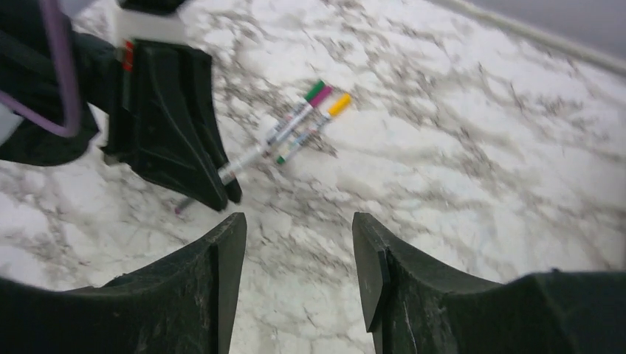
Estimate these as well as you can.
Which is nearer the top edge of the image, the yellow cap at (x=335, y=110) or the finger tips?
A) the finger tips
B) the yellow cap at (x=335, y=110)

B)

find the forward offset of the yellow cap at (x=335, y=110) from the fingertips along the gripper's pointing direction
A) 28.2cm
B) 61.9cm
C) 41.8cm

A)

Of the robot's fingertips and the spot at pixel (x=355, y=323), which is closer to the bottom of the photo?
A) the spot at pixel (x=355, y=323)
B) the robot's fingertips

A)

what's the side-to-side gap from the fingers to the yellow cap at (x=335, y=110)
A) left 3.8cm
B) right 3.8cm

B)

